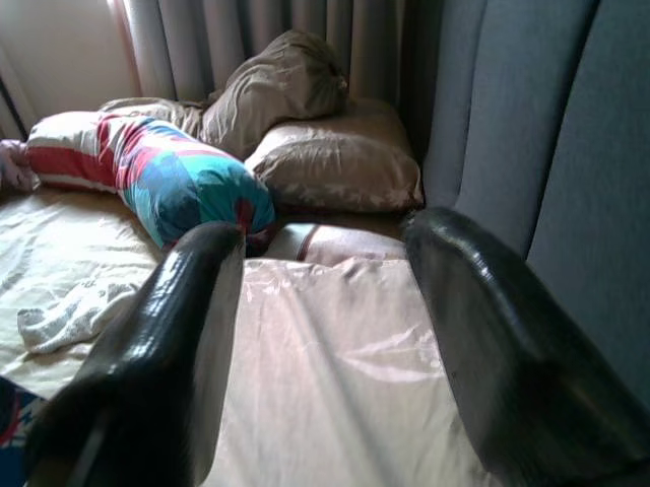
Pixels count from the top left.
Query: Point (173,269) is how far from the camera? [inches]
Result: About 2.7 in from the camera.
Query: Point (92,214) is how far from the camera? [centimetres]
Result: About 96.0 cm.
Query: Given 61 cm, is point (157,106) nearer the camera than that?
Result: no
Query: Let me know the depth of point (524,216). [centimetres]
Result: 39.2 cm or so.
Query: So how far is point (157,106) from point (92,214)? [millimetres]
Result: They're about 459 mm apart.
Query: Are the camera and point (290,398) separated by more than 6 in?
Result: yes
